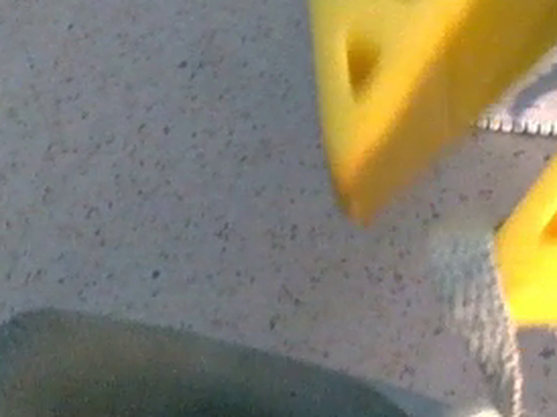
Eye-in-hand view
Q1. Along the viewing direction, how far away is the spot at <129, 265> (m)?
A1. 0.304 metres

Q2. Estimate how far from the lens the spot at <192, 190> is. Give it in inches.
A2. 12.6 inches

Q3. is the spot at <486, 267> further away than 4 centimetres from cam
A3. yes

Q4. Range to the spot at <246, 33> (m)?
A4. 0.370 metres

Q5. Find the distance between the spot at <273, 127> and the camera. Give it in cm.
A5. 33.2 centimetres

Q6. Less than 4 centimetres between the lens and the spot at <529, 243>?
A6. no

